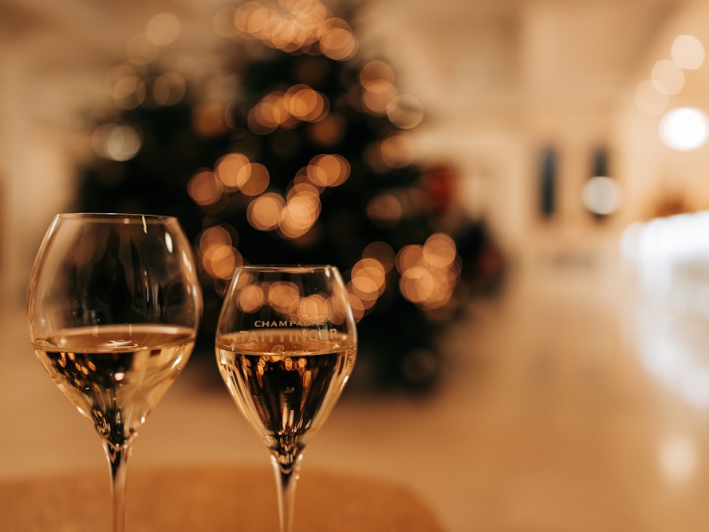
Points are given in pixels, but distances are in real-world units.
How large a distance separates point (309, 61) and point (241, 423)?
1618 mm

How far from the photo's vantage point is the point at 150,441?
260 cm

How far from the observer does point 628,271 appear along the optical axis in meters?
11.2

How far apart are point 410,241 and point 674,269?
5.96m

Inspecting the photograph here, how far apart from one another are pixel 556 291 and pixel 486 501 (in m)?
8.40

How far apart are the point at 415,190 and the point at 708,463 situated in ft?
5.43

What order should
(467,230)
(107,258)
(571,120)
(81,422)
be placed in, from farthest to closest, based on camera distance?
(571,120) → (467,230) → (81,422) → (107,258)

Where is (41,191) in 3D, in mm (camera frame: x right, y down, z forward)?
(-6177, -1481, 13251)

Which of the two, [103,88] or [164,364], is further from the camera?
[103,88]

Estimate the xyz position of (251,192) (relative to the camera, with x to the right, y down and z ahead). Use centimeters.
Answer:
(-47, -34, 306)

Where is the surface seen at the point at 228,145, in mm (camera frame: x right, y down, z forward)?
(-591, -565, 3133)

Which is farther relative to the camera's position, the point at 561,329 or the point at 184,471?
the point at 561,329

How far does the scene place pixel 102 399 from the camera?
0.46m

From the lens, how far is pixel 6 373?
3793mm

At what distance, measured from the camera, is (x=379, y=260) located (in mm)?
3059

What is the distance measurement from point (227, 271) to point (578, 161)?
11308mm

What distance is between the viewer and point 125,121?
3461 mm

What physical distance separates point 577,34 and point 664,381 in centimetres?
666

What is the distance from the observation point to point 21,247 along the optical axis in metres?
9.05

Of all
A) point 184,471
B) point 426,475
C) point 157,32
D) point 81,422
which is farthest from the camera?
point 157,32

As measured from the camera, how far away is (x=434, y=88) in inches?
462

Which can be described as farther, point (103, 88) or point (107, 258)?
point (103, 88)

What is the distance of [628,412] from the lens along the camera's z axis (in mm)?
3088
